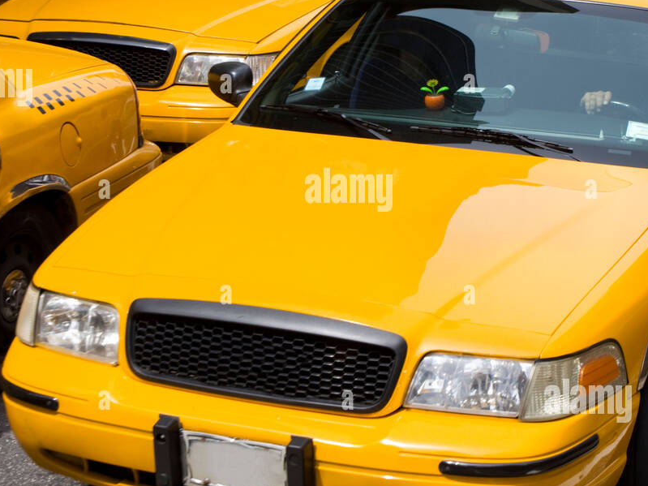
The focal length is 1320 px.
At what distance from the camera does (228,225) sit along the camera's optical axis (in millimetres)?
3892

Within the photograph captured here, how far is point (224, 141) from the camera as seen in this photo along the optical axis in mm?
4644

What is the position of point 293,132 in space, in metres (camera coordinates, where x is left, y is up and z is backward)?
(0.11, 0.39, -4.62)

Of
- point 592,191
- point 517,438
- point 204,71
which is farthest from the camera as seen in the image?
point 204,71

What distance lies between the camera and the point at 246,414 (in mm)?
3404

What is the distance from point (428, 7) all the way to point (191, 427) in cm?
216

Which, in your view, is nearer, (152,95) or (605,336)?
(605,336)

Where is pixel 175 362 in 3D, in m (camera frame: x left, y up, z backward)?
(0.40, -0.32, -3.54)

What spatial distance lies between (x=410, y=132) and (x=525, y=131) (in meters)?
0.39

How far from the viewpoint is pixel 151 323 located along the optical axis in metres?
3.56

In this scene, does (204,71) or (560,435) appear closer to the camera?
(560,435)

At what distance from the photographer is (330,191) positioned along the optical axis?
161 inches

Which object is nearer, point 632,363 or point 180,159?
point 632,363

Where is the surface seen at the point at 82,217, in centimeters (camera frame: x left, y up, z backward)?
(97, 10, -532)

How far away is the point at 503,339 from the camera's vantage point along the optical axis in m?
3.34

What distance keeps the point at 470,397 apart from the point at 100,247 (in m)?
1.23

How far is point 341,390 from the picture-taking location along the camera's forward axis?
339 cm

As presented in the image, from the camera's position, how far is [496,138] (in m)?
4.41

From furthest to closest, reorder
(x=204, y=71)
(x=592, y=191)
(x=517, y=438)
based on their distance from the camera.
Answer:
1. (x=204, y=71)
2. (x=592, y=191)
3. (x=517, y=438)

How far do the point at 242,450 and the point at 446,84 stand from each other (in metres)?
1.79

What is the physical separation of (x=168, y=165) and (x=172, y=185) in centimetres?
24

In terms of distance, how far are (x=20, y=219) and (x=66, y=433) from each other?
5.16 feet

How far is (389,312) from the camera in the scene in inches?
134
